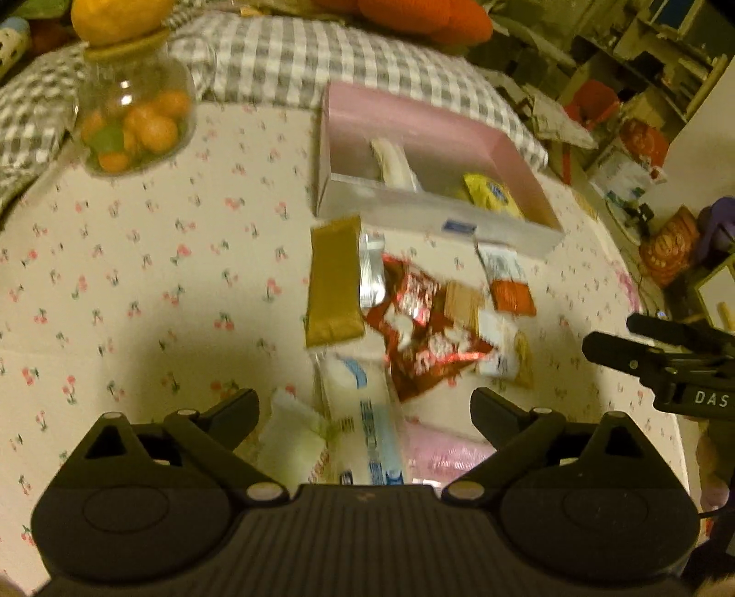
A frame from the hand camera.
**Question:** In this picture, how far from the camera is pixel (642, 257)? Tell me briefly.
**Answer:** About 117.6 cm.

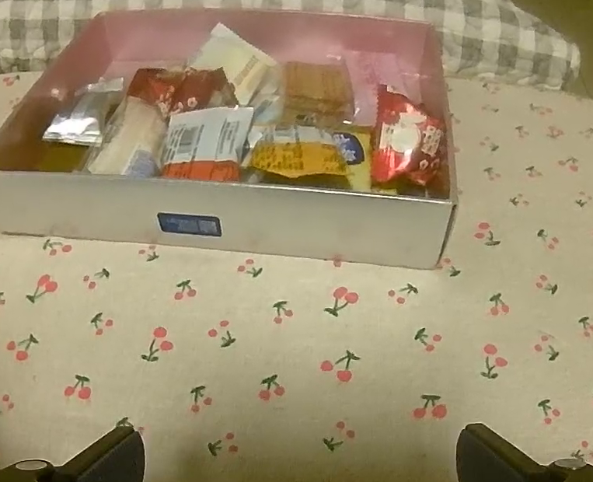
**Question:** In this picture, how far from the camera is pixel (212, 228)? Tell me briefly.
**Answer:** About 28.1 cm.

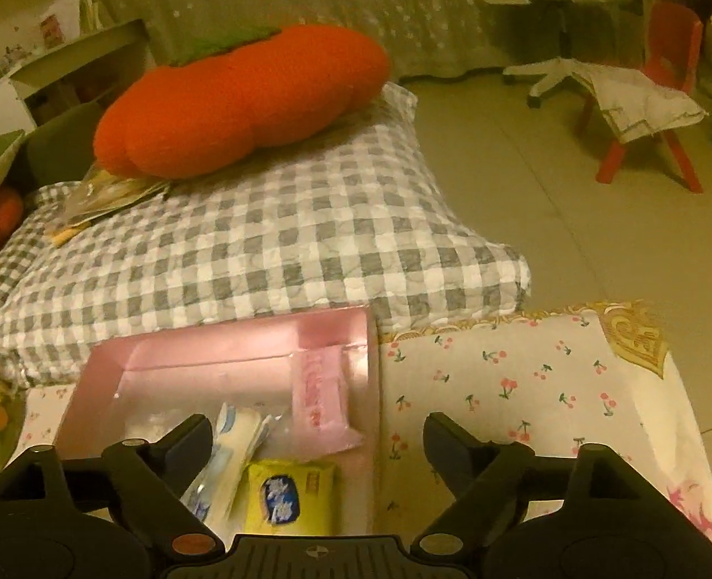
**Question:** In this picture, how far from the camera is pixel (161, 25)? Tell me briefly.
**Answer:** About 150.5 cm.

